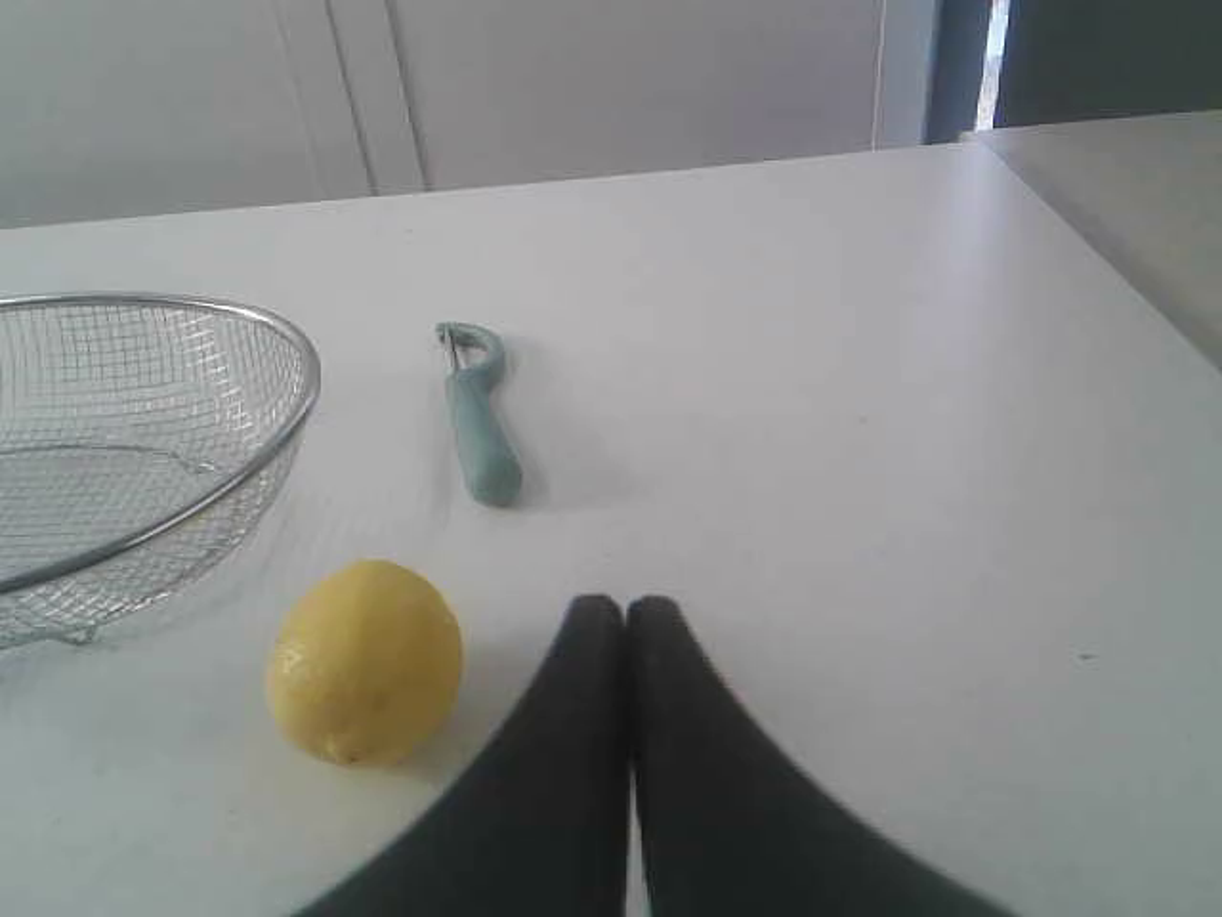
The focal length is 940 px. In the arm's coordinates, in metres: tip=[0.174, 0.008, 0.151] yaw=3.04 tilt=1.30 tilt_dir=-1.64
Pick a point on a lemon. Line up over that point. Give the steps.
Lemon: pixel (365, 660)
Spot straight below the gripper: below the picture
Error right in the picture ≈ -0.080 m
Error up in the picture ≈ 0.103 m
Picture right, in the arm's axes = (cos(yaw), sin(yaw)) = (cos(3.04), sin(3.04)) = (-0.995, 0.101)
Picture up, in the arm's axes = (-sin(yaw), cos(yaw)) = (-0.101, -0.995)
Move = error right * picture right + error up * picture up = -0.080 * (-0.995, 0.101) + 0.103 * (-0.101, -0.995) = (0.069, -0.111) m
New position = tip + move = (0.174, 0.008) + (0.069, -0.111) = (0.243, -0.103) m
Length of the move = sqrt(0.069^2 + (-0.111)^2) = 0.131 m
Lined up before moving (within 0.02 m)? 0.131 >= 0.02, so no
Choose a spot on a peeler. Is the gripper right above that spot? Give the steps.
Peeler: pixel (480, 419)
Spot straight below the gripper: below the picture
Error right in the picture ≈ -0.072 m
Error up in the picture ≈ 0.277 m
Picture right, in the arm's axes = (cos(yaw), sin(yaw)) = (cos(3.04), sin(3.04)) = (-0.995, 0.101)
Picture up, in the arm's axes = (-sin(yaw), cos(yaw)) = (-0.101, -0.995)
Move = error right * picture right + error up * picture up = -0.072 * (-0.995, 0.101) + 0.277 * (-0.101, -0.995) = (0.044, -0.283) m
New position = tip + move = (0.174, 0.008) + (0.044, -0.283) = (0.218, -0.275) m
Length of the move = sqrt(0.044^2 + (-0.283)^2) = 0.286 m
Lined up (within 0.02 m)? 0.286 >= 0.02, so no
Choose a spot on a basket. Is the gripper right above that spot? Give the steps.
Basket: pixel (287, 430)
Spot straight below the gripper: below the picture
Error right in the picture ≈ -0.127 m
Error up in the picture ≈ 0.201 m
Picture right, in the arm's axes = (cos(yaw), sin(yaw)) = (cos(3.04), sin(3.04)) = (-0.995, 0.101)
Picture up, in the arm's axes = (-sin(yaw), cos(yaw)) = (-0.101, -0.995)
Move = error right * picture right + error up * picture up = -0.127 * (-0.995, 0.101) + 0.201 * (-0.101, -0.995) = (0.106, -0.213) m
New position = tip + move = (0.174, 0.008) + (0.106, -0.213) = (0.280, -0.205) m
Length of the move = sqrt(0.106^2 + (-0.213)^2) = 0.238 m
Lined up (within 0.02 m)? 0.238 >= 0.02, so no
